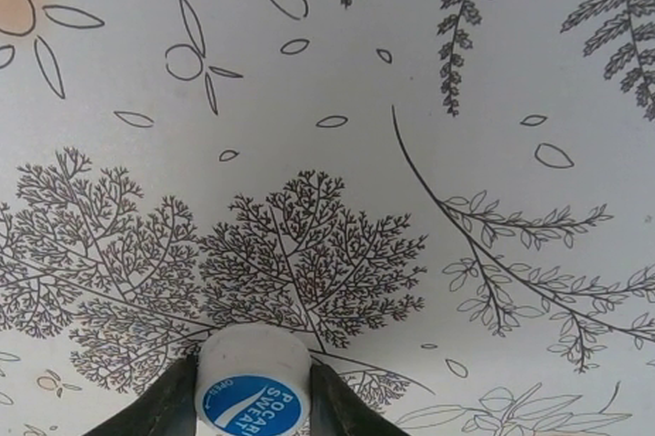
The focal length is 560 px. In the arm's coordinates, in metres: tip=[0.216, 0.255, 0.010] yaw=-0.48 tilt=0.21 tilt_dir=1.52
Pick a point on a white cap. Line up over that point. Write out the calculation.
White cap: at (251, 397)
Spot straight below the gripper: (253, 372)
Gap right in the image ≈ 0.001 m
Gap up in the image ≈ 0.005 m (measured in the arm's xy plane; from this camera angle, the point appears below the landing spot)
Image right, in the arm's axes = (cos(yaw), sin(yaw)) = (cos(-0.48), sin(-0.48)) = (0.887, -0.462)
Image up, in the arm's axes = (-sin(yaw), cos(yaw)) = (0.462, 0.887)
Move = gap right * image right + gap up * image up = 0.001 * (0.887, -0.462) + 0.005 * (0.462, 0.887) = (0.003, 0.004) m
Target = tip + move = (0.216, 0.255) + (0.003, 0.004) = (0.219, 0.259) m
Length of the move = sqrt(0.003^2 + 0.004^2) = 0.005 m
Lined up to begin with (within 0.02 m)? 0.005 < 0.02, so yes
